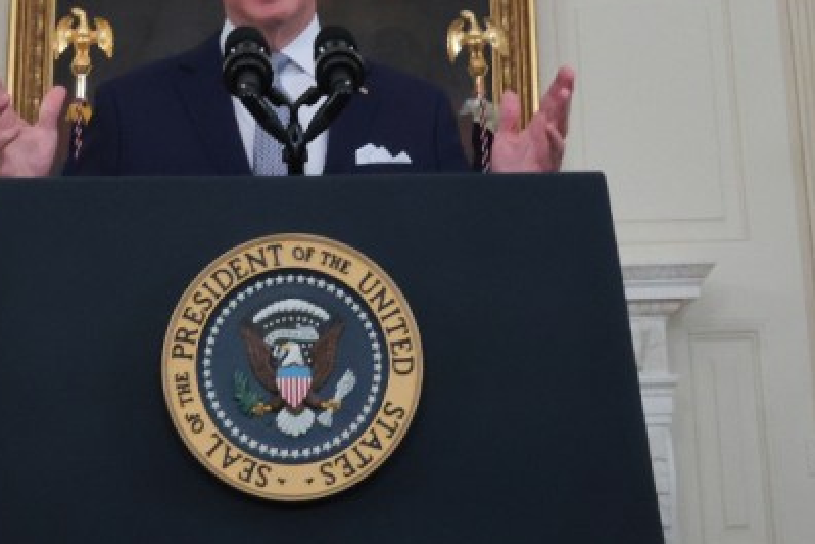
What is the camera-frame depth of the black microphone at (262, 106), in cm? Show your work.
Opposite edges: (233, 28), (290, 175)
Real size parallel to the image plane ≈ 20.3 cm
Apparent size = √((290 - 233)² + (175 - 28)²) = 158 px
Focal length ≈ 1580 px
Depth = focal length × real size / apparent size = 1580 × 20.3 / 158 = 203.0 cm
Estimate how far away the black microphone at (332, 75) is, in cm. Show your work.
Opposite edges: (325, 26), (313, 139)
Real size parallel to the image plane ≈ 15.1 cm
Apparent size = √((325 - 313)² + (139 - 26)²) = 114 px
Depth = focal length × real size / apparent size = 1580 × 15.1 / 114 = 209.3 cm
